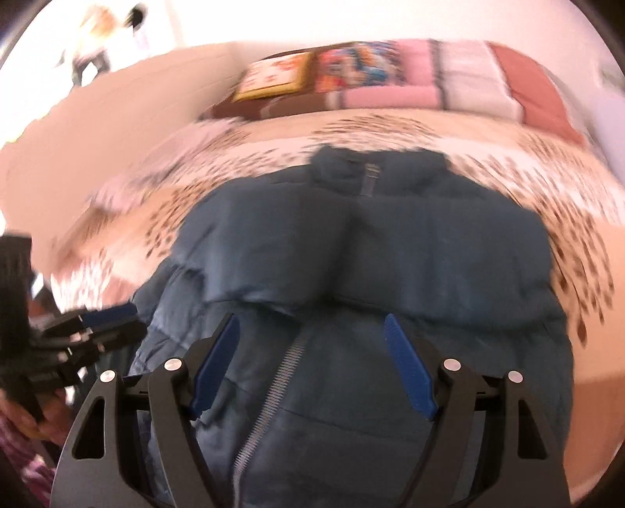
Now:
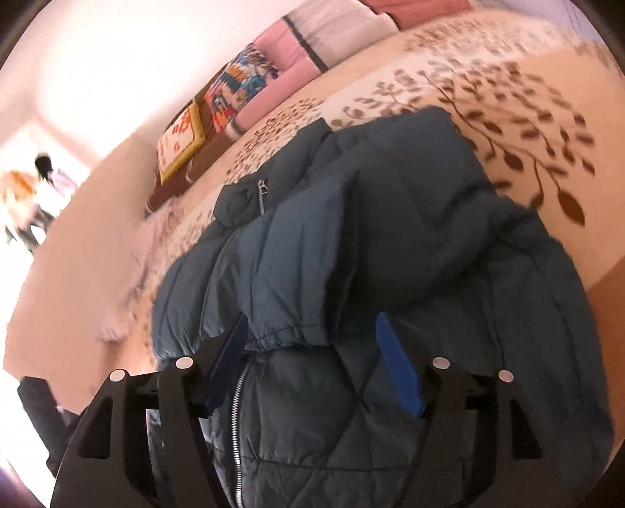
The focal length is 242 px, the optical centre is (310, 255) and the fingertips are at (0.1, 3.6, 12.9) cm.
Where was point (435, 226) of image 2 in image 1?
[521, 292]
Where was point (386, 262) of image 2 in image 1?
[489, 296]
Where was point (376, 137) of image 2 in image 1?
[493, 205]
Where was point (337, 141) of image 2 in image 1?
[456, 183]
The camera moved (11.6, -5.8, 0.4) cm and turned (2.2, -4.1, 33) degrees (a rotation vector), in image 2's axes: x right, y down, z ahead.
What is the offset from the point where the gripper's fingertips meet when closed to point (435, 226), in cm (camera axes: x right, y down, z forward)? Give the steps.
Match in image 1: (521, 292)
Lens distortion: too large to triangulate
Depth by eye ≈ 14.3 cm
Right of the camera ≈ 8.2 cm
Down from the camera ≈ -1.9 cm
From the fingertips = (right, down, depth) - fingertips = (8.2, -1.9, 14.3) - (0.1, 3.6, 12.9) = (8.1, -5.5, 1.4) cm
Is that point where the fingertips would close? no
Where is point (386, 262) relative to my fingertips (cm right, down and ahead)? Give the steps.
Match in image 1: (489, 296)
Lens distortion: too large to triangulate
Depth by eye ≈ 15.4 cm
Right of the camera ≈ 5.0 cm
Down from the camera ≈ 0.4 cm
From the fingertips = (right, down, depth) - fingertips = (5.0, 0.4, 15.4) - (0.1, 3.6, 12.9) = (4.9, -3.2, 2.5) cm
Is that point where the fingertips would close? no
